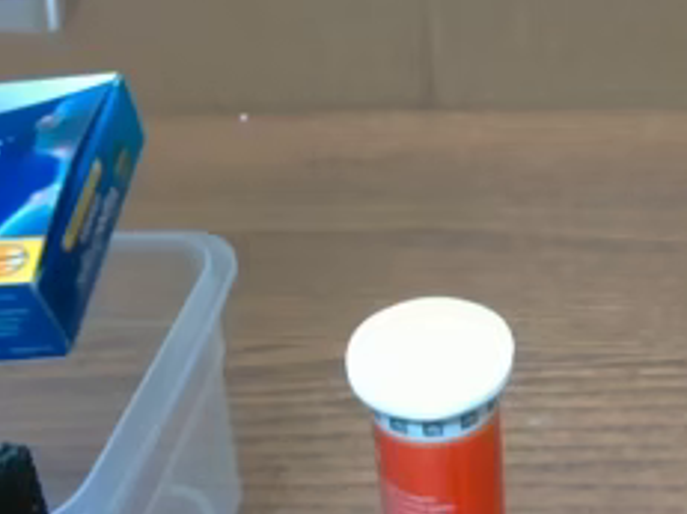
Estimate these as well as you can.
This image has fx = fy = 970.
Q1. How far is pixel (x=629, y=268) to pixel (x=483, y=230) in cm? Leave out the unit.
A1. 8.3

Q2. Between pixel (x=75, y=482) and pixel (x=456, y=396), what's the distance in cm? Leave out the unit.
A2. 23.3

Q3. How far from the camera would you say pixel (x=75, y=482) is in cm? Leave out the unit.
A3. 38.4

Q4. When you look at this picture and think about how far things are from the camera, which would you say is nearer, pixel (x=456, y=396) or pixel (x=483, y=230)?
A4. pixel (x=456, y=396)

